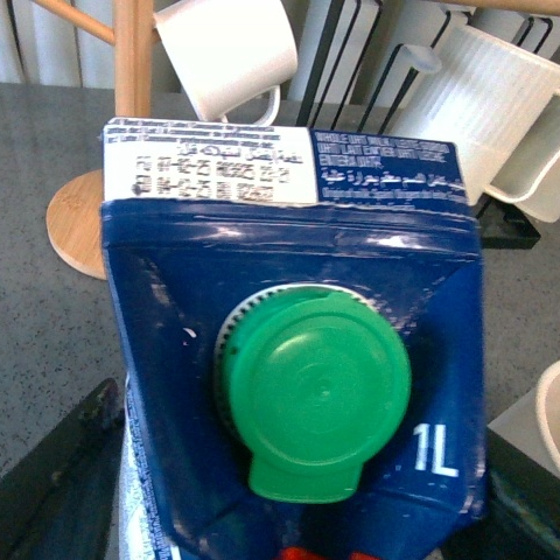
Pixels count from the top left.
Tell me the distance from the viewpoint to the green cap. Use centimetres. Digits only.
6.5
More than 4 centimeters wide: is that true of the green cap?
No
